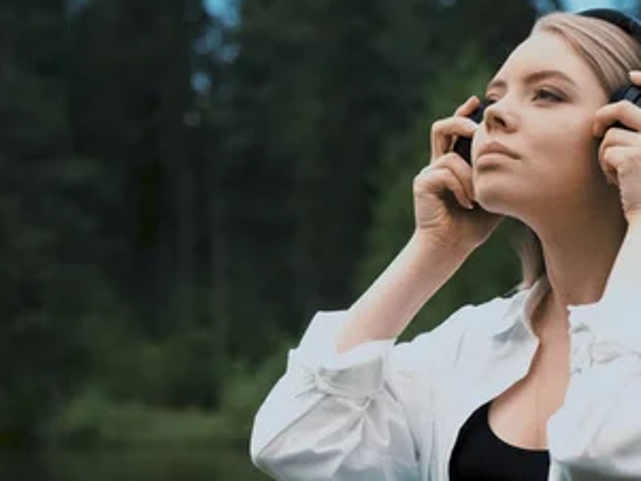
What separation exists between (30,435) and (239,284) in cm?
926

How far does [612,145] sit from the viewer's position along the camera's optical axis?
181 centimetres

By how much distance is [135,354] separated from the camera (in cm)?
3690

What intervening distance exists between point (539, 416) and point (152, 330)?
40301 millimetres

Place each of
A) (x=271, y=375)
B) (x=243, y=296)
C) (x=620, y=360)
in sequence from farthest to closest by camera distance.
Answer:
(x=243, y=296) → (x=271, y=375) → (x=620, y=360)

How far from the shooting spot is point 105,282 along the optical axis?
39966 mm

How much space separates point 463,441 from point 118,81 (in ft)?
131

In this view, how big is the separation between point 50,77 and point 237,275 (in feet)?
21.7

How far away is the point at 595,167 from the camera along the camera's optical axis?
74.7 inches

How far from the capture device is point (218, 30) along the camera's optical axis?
139ft

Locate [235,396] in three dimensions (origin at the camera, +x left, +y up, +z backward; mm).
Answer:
(1645, -3024, -33085)

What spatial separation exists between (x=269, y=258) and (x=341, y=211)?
626 cm

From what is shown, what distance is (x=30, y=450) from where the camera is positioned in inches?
1304

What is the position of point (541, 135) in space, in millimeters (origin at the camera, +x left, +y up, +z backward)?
(-244, 116, -1887)

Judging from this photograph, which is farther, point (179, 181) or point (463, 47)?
point (179, 181)

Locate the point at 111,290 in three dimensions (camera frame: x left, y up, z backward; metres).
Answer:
(4.85, -1.16, -39.87)

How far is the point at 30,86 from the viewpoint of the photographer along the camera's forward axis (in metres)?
37.7

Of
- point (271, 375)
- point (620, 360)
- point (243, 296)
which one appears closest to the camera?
point (620, 360)

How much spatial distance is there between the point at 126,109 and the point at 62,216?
520 cm

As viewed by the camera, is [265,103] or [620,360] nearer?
[620,360]

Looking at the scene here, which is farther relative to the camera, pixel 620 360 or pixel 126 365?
pixel 126 365

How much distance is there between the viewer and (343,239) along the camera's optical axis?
120ft

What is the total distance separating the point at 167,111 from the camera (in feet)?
135
